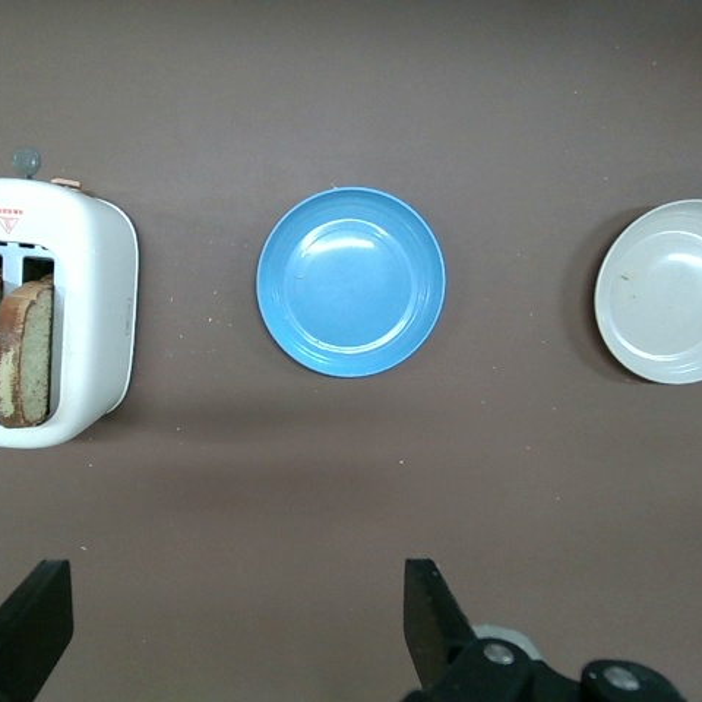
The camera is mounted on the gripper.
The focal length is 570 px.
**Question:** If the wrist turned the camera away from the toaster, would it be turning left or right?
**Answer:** right

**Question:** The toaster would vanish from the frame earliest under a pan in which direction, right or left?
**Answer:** right

